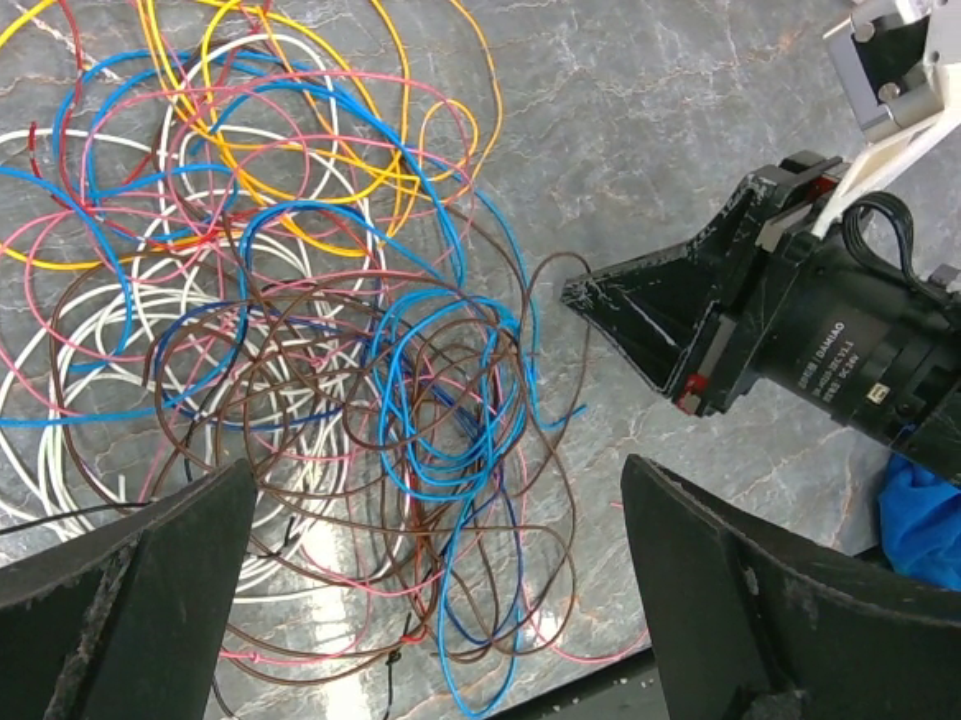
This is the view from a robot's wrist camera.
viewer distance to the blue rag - 44.1 centimeters
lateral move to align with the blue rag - Right: 33.1 centimeters
